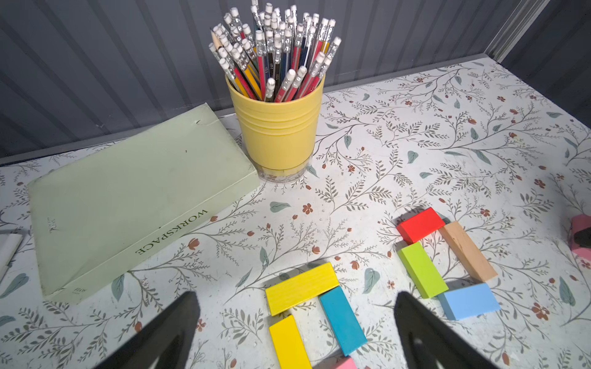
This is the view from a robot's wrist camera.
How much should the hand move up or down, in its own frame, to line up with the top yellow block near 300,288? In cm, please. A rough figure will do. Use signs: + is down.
14

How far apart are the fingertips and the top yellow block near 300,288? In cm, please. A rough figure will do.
18

